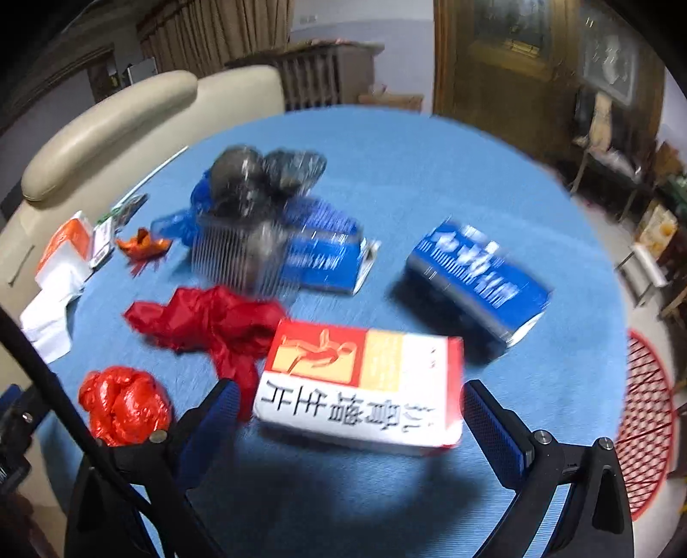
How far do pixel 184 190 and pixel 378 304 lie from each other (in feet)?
1.188

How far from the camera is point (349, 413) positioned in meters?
0.093

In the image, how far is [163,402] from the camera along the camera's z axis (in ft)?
0.405

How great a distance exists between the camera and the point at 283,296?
0.169 m

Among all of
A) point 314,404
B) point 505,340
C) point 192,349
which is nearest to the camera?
point 314,404

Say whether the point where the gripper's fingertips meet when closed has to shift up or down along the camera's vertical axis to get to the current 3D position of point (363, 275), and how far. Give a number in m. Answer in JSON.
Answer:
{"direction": "up", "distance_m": 0.055}

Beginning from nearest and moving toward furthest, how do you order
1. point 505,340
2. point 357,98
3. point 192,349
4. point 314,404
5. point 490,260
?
point 314,404, point 505,340, point 490,260, point 192,349, point 357,98

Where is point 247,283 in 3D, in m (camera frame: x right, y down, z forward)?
(-0.058, -0.011, 0.147)

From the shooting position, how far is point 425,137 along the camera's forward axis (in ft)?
1.239

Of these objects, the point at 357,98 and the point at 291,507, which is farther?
the point at 357,98

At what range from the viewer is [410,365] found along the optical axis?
10.1 cm

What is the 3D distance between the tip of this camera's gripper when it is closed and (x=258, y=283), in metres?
0.072

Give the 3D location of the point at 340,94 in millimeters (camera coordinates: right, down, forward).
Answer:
(-43, -1552, 1533)

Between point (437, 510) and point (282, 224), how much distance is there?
0.186 metres

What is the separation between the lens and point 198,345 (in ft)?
0.513

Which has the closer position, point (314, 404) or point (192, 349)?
point (314, 404)

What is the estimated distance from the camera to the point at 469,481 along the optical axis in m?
0.104

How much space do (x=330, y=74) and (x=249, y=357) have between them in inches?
83.29

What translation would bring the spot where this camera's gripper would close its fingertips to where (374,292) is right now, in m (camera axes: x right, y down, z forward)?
(0.018, -0.043, 0.053)

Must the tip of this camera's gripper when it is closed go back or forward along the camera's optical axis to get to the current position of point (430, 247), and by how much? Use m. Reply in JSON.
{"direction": "forward", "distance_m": 0.022}

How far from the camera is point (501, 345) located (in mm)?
120

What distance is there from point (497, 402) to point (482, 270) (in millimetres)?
82

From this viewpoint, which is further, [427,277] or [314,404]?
[427,277]

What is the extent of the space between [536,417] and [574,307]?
0.354 feet

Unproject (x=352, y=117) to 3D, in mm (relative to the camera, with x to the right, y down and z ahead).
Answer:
(14, -397, 471)

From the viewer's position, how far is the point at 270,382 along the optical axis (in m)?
0.099

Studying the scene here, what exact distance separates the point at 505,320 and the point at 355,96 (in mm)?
2272
